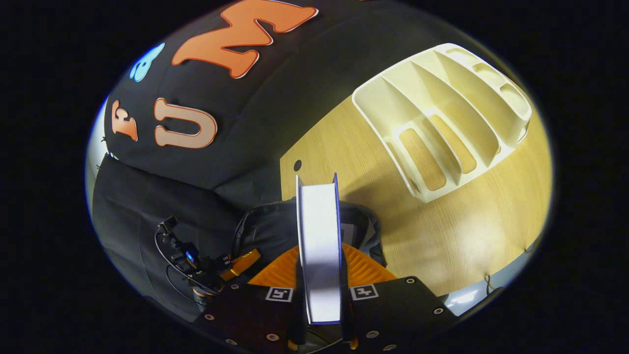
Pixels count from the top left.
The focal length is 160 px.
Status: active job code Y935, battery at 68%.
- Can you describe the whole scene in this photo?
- A fisheye view shows a gripper with orange fingers holding a book with its white page edges facing the camera. Beyond it is a pale wood-grain table with a cream divided organizer on it. Black fabric covers the area to the left and behind, decorated with orange letters and a blue character.
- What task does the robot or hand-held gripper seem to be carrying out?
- Moving a book, perhaps to the organizer
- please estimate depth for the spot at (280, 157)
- 84.0 centimeters
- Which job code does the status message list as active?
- Y935
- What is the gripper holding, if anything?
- A book
